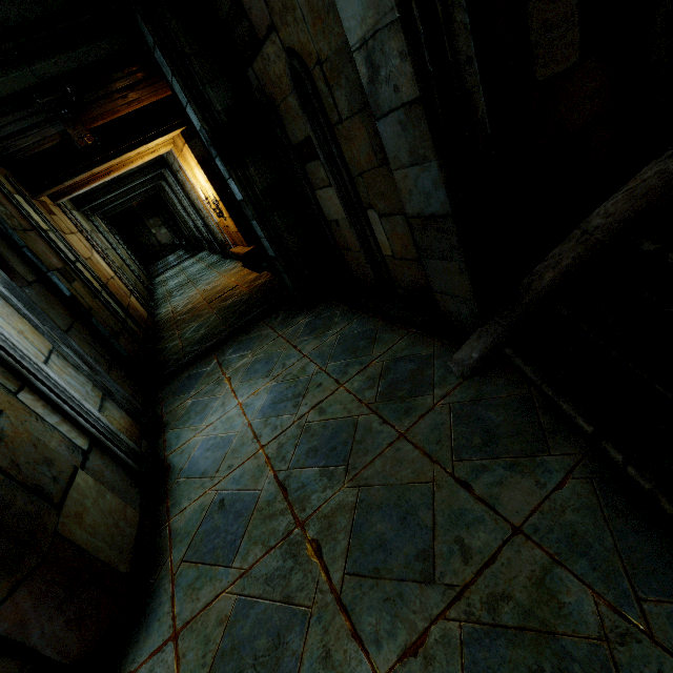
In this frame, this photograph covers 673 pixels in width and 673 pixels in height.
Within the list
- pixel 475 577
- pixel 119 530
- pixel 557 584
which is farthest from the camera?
pixel 119 530

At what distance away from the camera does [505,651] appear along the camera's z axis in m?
1.39

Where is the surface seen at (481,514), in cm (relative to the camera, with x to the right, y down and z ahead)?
(79, 98, 185)

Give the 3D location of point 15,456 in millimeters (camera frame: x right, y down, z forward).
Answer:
(-1945, 729, 2037)

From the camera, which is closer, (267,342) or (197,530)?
(197,530)

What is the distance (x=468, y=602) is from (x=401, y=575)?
0.34 m

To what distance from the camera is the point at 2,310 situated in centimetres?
290

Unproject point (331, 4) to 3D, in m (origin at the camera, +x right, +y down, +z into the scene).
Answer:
(-0.03, -2.26, 2.29)

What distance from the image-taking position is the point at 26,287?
143 inches

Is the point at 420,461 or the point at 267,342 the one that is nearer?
the point at 420,461

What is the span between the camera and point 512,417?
2230mm

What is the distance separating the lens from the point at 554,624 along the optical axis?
1396 millimetres

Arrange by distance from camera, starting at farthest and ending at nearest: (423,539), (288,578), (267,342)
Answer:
(267,342) > (288,578) > (423,539)

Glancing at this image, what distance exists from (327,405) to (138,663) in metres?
2.05

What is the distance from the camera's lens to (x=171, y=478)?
3285mm

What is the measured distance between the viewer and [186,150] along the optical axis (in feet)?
26.5

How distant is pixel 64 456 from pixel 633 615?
10.7 ft

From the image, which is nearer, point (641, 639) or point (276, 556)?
point (641, 639)

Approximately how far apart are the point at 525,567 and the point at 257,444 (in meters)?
2.26

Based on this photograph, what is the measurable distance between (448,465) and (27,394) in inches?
119

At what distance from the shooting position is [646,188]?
2055 millimetres

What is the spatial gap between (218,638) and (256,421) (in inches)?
69.4

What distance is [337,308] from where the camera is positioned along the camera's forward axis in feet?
15.7
